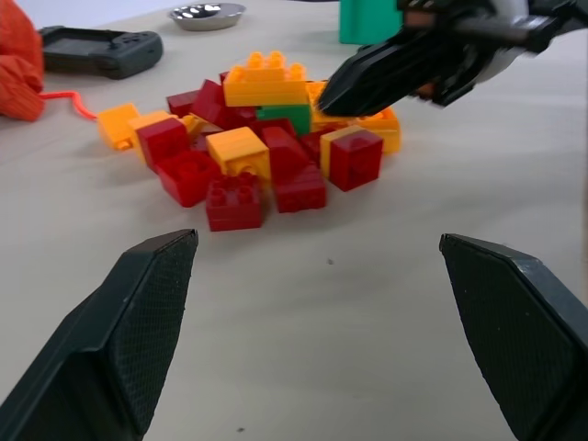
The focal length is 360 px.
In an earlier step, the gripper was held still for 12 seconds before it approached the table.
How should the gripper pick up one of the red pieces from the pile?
It should grasp the piece firmly by two opposite flat sides and lift it slowly so that the neighbouring pieces are not disturbed.

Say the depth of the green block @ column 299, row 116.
Somewhere near 262 mm.

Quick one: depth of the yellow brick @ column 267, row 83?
249 mm, roughly.

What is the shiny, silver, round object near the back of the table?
It appears to be a shallow metal bowl or dish.

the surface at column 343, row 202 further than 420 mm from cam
No

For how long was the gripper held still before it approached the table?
The gripper was held still for 12 seconds.

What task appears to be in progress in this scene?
A gripper appears to be approaching a pile of toy building pieces on a table, probably to pick them up or sort them.

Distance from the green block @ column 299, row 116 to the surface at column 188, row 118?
Looks like 92 mm.

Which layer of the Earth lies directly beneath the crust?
The mantle lies directly beneath the Earth's crust.

